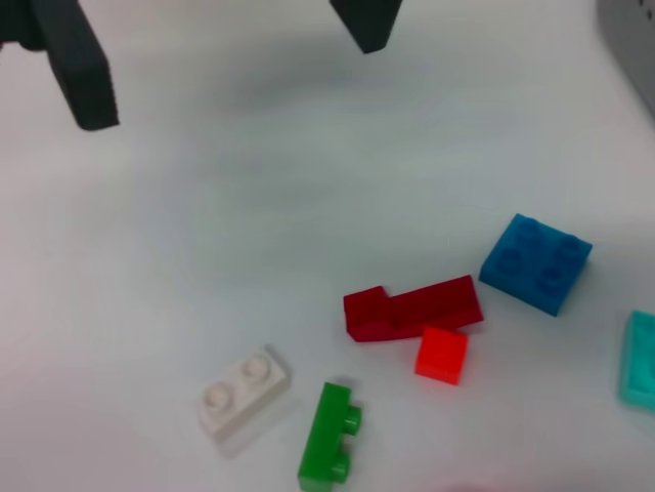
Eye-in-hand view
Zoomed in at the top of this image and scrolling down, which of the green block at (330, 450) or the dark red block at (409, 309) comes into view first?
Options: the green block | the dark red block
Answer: the dark red block
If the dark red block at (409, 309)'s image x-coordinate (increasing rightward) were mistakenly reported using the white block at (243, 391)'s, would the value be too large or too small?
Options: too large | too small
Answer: too small
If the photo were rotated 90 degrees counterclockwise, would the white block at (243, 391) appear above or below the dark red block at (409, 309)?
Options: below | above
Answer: below
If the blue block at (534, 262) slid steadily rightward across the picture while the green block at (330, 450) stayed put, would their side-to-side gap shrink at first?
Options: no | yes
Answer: no
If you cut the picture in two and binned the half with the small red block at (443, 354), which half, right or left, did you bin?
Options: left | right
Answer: right
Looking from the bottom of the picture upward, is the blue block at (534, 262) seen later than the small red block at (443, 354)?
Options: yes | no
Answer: yes
